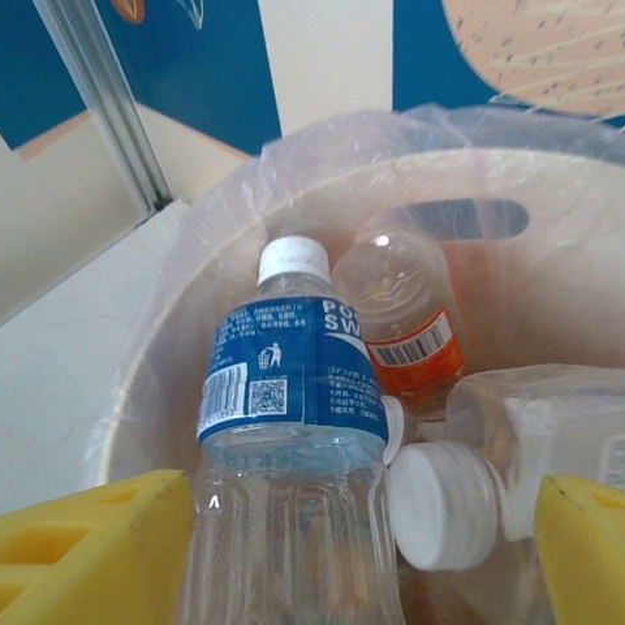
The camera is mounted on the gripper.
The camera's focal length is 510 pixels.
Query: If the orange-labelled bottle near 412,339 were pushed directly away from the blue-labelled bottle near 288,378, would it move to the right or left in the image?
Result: Right.
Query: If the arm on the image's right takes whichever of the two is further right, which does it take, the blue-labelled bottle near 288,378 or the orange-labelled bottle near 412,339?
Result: The orange-labelled bottle.
